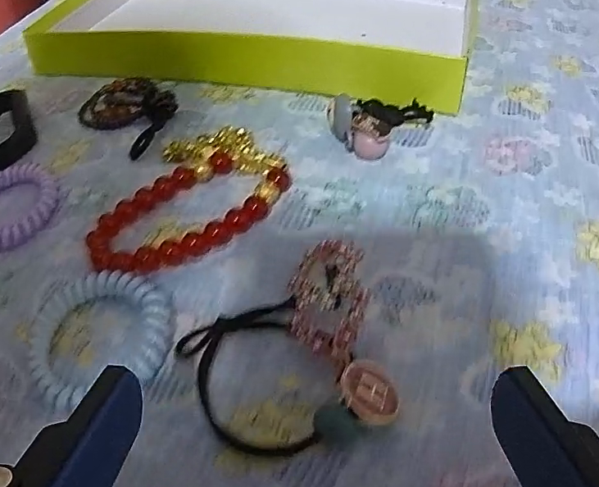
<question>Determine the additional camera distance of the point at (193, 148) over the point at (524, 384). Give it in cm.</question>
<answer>About 13.0 centimetres</answer>
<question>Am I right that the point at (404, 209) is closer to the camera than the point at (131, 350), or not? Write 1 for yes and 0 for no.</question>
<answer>0</answer>
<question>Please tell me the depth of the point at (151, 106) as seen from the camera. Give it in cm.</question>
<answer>About 24.0 centimetres</answer>
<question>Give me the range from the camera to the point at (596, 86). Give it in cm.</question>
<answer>About 25.5 centimetres</answer>
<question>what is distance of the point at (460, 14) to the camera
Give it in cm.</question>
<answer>About 31.3 centimetres</answer>
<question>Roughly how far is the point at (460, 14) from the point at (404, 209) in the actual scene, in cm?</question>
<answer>About 20.1 centimetres</answer>
